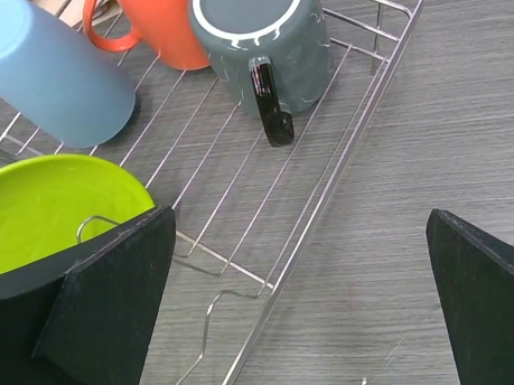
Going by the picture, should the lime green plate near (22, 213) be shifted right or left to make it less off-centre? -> Right.
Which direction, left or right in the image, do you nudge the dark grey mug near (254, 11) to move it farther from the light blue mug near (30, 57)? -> Right.
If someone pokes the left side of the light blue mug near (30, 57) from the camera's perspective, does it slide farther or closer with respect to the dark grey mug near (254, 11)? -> Closer.
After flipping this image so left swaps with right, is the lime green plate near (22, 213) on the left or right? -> Right.
